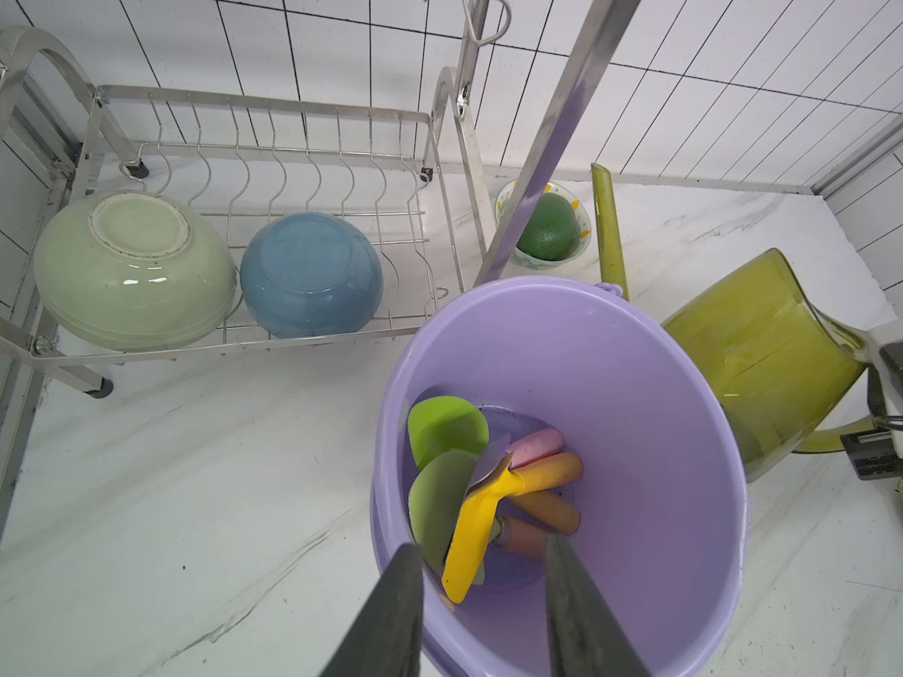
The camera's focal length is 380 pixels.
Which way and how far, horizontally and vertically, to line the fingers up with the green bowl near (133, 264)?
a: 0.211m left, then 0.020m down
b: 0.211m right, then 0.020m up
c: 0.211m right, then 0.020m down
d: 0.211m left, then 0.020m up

d

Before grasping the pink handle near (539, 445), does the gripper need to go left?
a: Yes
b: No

b

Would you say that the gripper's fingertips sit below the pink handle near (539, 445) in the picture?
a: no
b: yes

b

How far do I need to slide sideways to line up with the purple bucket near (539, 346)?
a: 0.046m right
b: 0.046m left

a

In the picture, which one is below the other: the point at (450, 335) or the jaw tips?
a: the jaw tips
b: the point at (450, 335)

a

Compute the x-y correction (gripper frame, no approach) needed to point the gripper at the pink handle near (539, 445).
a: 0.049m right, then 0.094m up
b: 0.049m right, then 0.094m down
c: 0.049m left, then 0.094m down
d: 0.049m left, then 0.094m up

b

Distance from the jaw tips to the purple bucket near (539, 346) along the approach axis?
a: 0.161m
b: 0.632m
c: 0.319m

a

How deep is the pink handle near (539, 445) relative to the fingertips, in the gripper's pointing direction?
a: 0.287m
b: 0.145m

b

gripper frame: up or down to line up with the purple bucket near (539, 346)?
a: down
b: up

a

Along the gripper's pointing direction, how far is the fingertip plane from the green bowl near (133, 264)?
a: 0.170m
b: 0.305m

a

